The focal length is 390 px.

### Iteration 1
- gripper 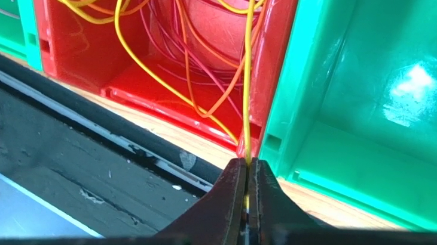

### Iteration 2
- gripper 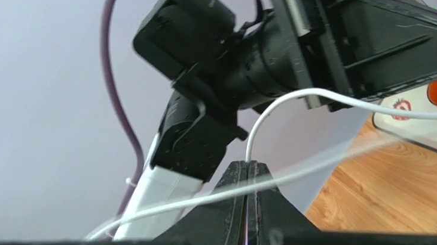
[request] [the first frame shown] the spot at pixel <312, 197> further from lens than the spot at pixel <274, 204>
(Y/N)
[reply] Y.
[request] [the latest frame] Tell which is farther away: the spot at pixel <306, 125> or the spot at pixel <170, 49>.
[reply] The spot at pixel <306, 125>.
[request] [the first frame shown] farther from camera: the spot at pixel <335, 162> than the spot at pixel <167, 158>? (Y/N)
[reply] N.
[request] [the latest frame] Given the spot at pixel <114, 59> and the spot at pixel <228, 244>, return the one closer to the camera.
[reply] The spot at pixel <228, 244>.
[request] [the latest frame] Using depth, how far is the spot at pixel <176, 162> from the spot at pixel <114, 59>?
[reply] About 49.3 cm.
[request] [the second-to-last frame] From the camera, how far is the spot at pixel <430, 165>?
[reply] About 20.4 cm.
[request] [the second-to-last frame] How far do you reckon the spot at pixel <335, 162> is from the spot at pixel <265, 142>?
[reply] About 6.4 cm.
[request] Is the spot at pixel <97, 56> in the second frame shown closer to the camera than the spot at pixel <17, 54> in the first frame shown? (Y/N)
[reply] N.
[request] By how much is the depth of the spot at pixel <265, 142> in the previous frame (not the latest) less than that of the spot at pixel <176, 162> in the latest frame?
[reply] 19.3 cm.
